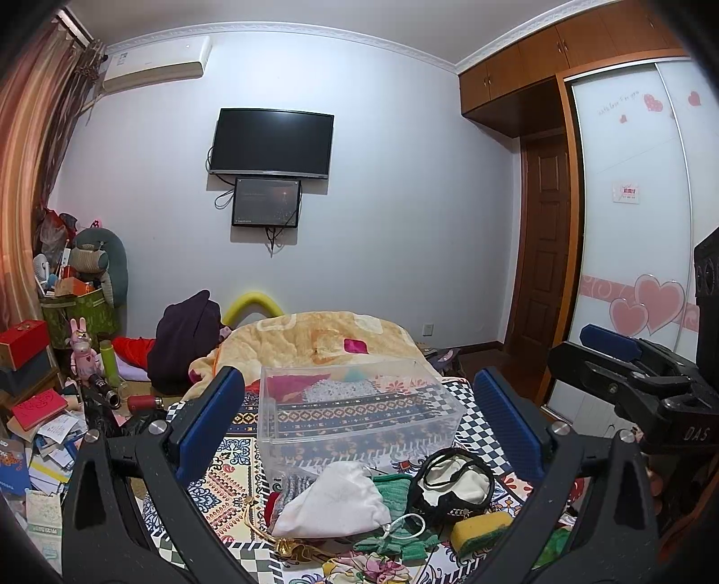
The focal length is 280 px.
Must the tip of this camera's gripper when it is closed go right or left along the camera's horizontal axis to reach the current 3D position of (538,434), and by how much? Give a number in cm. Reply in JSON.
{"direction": "right", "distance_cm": 5.6}

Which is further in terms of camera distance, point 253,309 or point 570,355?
point 253,309

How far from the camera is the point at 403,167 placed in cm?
179.4

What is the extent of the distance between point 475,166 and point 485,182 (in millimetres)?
161

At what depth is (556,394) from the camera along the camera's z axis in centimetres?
121.3

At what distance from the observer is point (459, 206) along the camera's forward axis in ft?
6.569

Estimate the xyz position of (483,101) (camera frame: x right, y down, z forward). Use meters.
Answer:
(0.945, -1.438, 1.592)

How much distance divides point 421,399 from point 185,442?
421mm

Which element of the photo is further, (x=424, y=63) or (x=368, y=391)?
(x=424, y=63)

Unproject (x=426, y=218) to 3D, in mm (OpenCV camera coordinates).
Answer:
(481, -523, 1924)

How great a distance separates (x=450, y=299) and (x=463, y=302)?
0.152 m

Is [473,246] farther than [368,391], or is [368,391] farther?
[473,246]

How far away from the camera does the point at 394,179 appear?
179.0cm

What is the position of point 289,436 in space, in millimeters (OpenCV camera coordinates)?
(-101, 209, 346)

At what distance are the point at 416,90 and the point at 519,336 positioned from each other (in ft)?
7.416

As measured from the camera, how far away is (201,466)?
0.212 feet

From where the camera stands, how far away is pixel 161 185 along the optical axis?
1.302 meters

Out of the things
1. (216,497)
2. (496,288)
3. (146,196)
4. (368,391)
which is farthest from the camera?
(496,288)

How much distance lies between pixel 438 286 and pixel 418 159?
97.5 centimetres

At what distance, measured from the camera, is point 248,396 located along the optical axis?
509mm

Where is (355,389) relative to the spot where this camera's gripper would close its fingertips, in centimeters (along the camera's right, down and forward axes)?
(-0.7, 13.3, 31.6)

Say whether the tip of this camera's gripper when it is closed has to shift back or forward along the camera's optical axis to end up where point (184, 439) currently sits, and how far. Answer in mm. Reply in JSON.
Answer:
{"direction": "back", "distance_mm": 69}

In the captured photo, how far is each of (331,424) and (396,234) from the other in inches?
64.11

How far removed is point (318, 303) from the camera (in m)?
1.790

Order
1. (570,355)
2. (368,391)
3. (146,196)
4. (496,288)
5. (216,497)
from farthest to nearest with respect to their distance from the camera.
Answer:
1. (496,288)
2. (146,196)
3. (368,391)
4. (216,497)
5. (570,355)

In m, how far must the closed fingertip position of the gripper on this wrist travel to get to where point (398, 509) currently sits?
0.204

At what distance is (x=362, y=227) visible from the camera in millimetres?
1786
